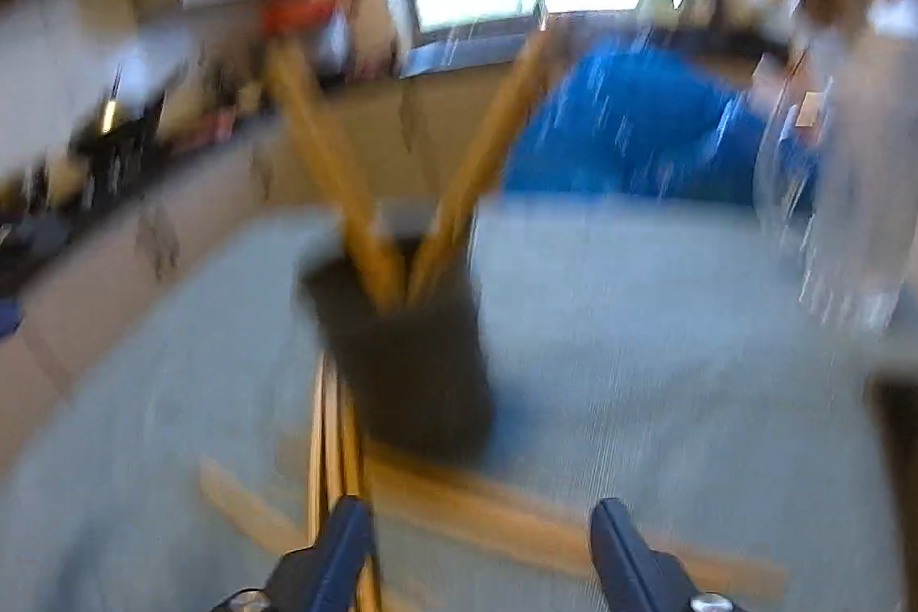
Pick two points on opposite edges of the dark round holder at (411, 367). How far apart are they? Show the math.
Actual size ≈ 6.4 cm
Edge pixels: (335, 361), (480, 338)
Apparent size = sqrt((480 - 335)^2 + (361 - 338)^2) = 147 px
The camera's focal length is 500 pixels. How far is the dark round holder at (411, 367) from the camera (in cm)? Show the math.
Distance = focal length * actual size / apparent size = 500 * 6.4 / 147 = 21.8 cm
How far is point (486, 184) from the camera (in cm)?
19.2
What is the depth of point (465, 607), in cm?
19.0
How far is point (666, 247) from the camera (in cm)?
37.7
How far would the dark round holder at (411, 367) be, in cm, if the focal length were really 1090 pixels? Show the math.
Distance = focal length * actual size / apparent size = 1090 * 6.4 / 147 = 47.5 cm
